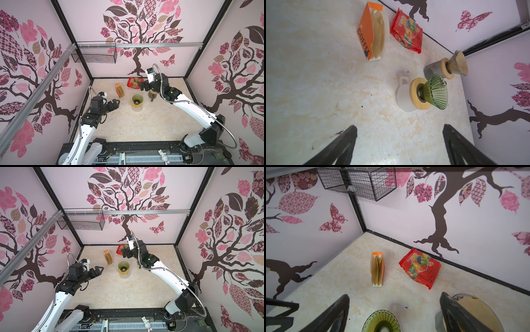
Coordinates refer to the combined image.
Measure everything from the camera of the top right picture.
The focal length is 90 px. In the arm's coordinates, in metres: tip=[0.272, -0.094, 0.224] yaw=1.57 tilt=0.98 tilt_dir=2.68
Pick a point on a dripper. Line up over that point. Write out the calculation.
Dripper: at (434, 91)
Spot straight below the gripper: (356, 123)
Offset right in the image ≈ 0.185 m
Offset up in the image ≈ 0.080 m
Image right, in the arm's axes = (cos(yaw), sin(yaw)) = (cos(1.57), sin(1.57)) = (0.001, 1.000)
Image up, in the arm's axes = (-sin(yaw), cos(yaw)) = (-1.000, 0.001)
Move = offset right × image right + offset up × image up = 0.185 × (0.001, 1.000) + 0.080 × (-1.000, 0.001) = (-0.080, 0.185) m
Goal = tip + move = (0.272, -0.094) + (-0.080, 0.185) = (0.192, 0.091) m
Length of the move = √((-0.080)² + 0.185²) = 0.202 m
Lined up before the move (within 0.02 m)? 0.202 ≥ 0.02, so no
